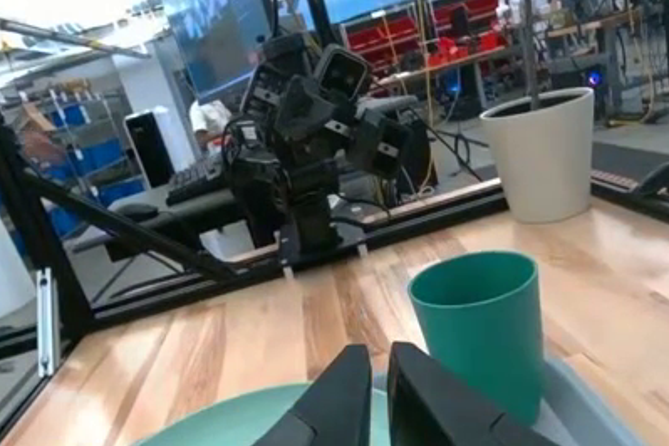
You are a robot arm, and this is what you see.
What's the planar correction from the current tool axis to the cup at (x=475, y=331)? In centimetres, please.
It's 7.1 cm right and 8.0 cm down in the gripper's frame.

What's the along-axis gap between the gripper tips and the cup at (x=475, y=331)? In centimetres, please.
17.9 cm forward.

